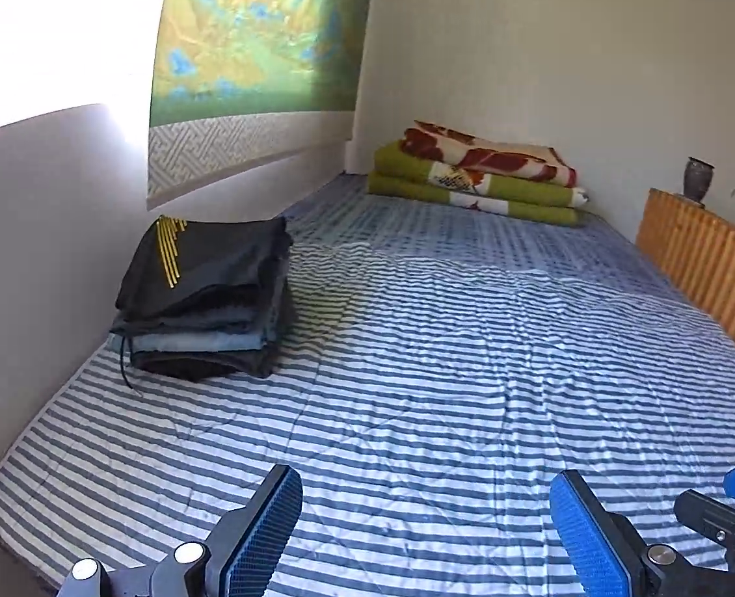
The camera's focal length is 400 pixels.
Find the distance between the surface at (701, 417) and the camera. ~51.6 centimeters
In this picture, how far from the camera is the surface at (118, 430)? ~49.8 centimeters
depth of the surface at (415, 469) ~46.0 centimeters
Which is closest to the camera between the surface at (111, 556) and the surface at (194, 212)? the surface at (111, 556)
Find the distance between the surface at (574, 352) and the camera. ~70.3 centimeters
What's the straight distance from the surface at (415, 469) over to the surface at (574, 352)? ~43.7 centimeters
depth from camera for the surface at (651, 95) ~156.9 centimeters
